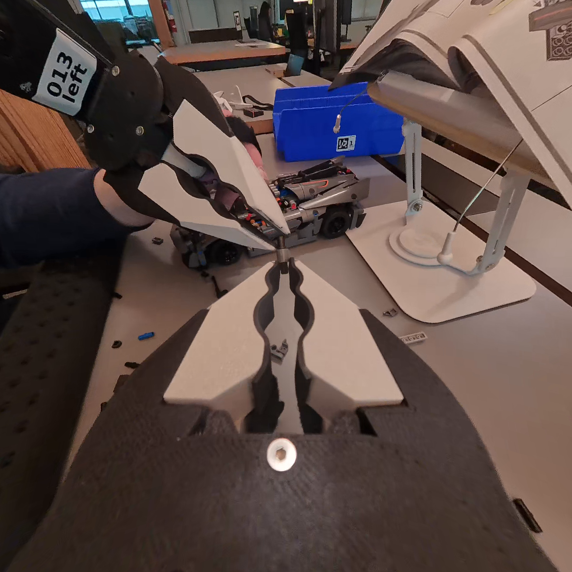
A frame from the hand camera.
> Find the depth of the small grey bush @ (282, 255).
From the look of it, the small grey bush @ (282, 255) is 14.3 cm from the camera.
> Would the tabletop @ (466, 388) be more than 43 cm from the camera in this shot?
no
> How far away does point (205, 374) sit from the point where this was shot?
The depth of point (205, 374) is 7.0 cm.
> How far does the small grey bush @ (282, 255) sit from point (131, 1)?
As the crow flies, point (131, 1) to the small grey bush @ (282, 255) is 696.3 cm.
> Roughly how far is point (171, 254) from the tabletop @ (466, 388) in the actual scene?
The distance separating point (171, 254) and the tabletop @ (466, 388) is roughly 38.2 cm.
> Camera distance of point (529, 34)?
Measured from the camera, point (529, 34) is 13.3 cm away.
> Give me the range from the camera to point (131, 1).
From the look of it, point (131, 1) is 423.4 cm from the camera.
